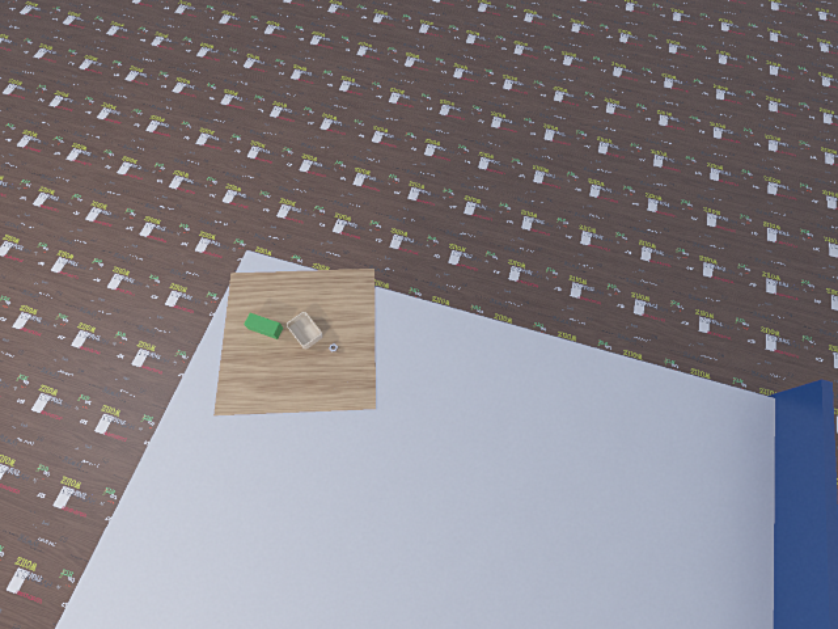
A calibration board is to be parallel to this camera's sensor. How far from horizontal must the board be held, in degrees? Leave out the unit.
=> 22
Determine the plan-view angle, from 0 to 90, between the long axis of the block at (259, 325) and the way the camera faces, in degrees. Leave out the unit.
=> 72
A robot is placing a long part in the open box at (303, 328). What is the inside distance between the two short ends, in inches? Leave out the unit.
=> 2.6
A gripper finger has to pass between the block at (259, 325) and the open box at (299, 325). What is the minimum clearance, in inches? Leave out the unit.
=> 0.4
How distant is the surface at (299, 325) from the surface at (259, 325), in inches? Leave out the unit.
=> 3.3
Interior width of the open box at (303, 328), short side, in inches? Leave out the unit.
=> 1.9
